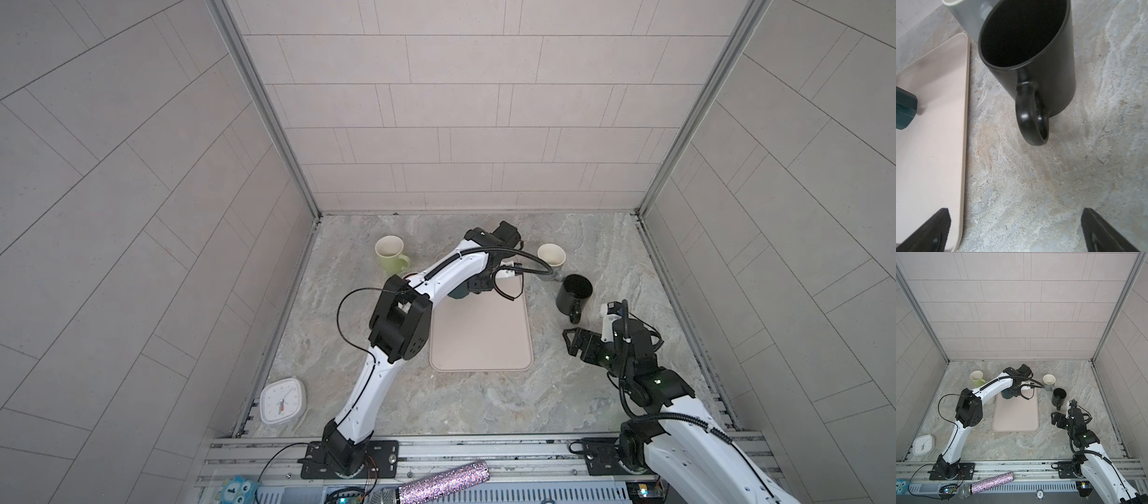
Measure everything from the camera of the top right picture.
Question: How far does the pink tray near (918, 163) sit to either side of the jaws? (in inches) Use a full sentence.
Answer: Taken left-right from the claw, the pink tray near (918, 163) is located 7.4 in left.

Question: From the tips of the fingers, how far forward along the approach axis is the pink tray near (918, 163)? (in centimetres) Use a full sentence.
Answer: The approach-axis offset between the TCP and the pink tray near (918, 163) is 15.7 cm.

